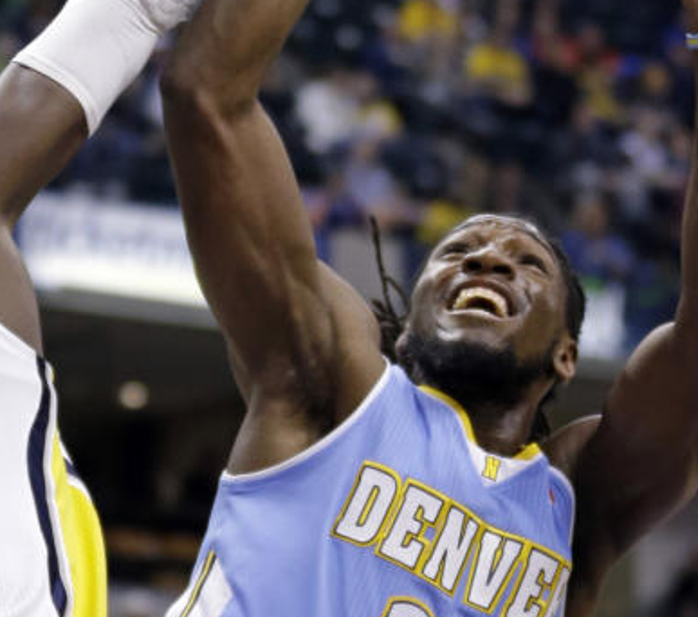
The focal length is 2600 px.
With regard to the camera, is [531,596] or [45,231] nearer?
[531,596]

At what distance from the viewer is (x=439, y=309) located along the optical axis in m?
4.37

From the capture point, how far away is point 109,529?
1802 centimetres

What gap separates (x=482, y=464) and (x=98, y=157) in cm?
1204

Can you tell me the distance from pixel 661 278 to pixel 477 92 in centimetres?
288

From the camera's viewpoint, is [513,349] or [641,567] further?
[641,567]

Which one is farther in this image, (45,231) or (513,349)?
(45,231)

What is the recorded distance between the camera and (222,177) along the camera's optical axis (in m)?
4.04

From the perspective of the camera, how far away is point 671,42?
2224 cm

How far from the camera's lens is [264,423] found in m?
4.14

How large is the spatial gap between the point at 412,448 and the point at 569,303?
1.63ft

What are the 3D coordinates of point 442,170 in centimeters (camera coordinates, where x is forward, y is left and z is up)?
(1844, -66, 98)

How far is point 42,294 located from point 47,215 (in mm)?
515

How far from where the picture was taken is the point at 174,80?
4.03 meters

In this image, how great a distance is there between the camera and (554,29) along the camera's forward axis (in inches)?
844

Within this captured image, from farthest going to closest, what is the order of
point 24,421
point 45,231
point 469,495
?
point 45,231, point 469,495, point 24,421

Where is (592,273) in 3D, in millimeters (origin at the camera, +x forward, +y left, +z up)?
(17778, -1663, 240)

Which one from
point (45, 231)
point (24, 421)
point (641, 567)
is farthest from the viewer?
point (641, 567)

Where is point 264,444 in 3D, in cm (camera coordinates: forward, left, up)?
(413, 13, -22)

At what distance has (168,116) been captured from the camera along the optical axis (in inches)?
159

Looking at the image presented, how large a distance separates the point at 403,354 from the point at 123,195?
11973 millimetres

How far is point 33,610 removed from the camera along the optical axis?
133 inches

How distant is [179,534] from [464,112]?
4233 mm
